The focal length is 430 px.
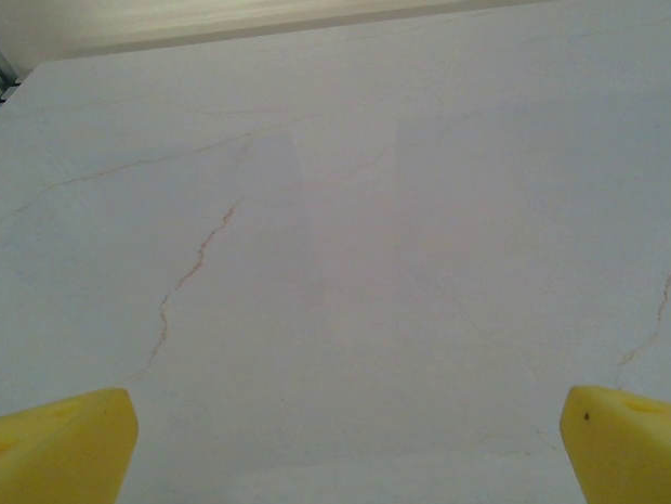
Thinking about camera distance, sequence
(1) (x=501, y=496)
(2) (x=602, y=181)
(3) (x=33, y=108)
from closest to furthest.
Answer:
(1) (x=501, y=496), (2) (x=602, y=181), (3) (x=33, y=108)

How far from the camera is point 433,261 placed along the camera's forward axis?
19.6 cm

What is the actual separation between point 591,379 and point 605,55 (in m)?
0.26

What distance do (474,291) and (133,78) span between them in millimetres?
323

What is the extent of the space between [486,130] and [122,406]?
0.24 metres

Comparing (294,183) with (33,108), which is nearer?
(294,183)

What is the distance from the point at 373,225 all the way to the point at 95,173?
182 mm

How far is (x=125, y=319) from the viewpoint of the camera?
193 mm

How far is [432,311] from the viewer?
17.9 centimetres

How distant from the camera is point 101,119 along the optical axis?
0.31 metres

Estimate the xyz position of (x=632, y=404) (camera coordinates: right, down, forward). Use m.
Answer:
(0.058, 0.030, 0.082)

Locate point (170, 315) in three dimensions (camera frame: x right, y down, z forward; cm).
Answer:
(-7.4, 2.9, 19.1)

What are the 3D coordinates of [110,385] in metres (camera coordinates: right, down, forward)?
(-0.091, 0.054, 0.172)

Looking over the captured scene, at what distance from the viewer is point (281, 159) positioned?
0.844ft

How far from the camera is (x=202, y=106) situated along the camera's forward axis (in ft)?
1.01

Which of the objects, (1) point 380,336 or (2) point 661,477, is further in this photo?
(1) point 380,336

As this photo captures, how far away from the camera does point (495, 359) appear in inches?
6.41

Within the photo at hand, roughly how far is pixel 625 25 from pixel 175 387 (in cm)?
39.9

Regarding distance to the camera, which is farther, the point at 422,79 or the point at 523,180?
the point at 422,79

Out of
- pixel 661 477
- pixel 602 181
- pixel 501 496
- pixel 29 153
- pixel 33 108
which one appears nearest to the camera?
pixel 661 477

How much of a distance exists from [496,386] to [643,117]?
20.2 centimetres

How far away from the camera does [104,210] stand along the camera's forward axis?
244 millimetres

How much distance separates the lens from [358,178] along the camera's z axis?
239 millimetres
